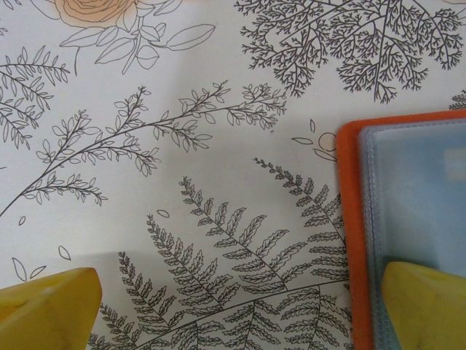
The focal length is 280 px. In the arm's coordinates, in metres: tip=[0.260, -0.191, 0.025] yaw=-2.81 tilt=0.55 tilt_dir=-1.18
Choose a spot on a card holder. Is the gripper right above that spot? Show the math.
Card holder: pixel (349, 219)
Going straight down, the gripper lands at: (241, 270)
Offset right in the picture ≈ 0.039 m
Offset up in the picture ≈ 0.018 m
Picture right, in the arm's axes = (cos(yaw), sin(yaw)) = (cos(-2.81), sin(-2.81)) = (-0.946, -0.326)
Picture up, in the arm's axes = (-sin(yaw), cos(yaw)) = (0.326, -0.946)
Move = offset right × picture right + offset up × picture up = 0.039 × (-0.946, -0.326) + 0.018 × (0.326, -0.946) = (-0.031, -0.030) m
Target = tip + move = (0.260, -0.191) + (-0.031, -0.030) = (0.229, -0.221) m
Distance to move = √((-0.031)² + (-0.030)²) = 0.043 m
Lined up (within 0.02 m)? 0.043 ≥ 0.02, so no
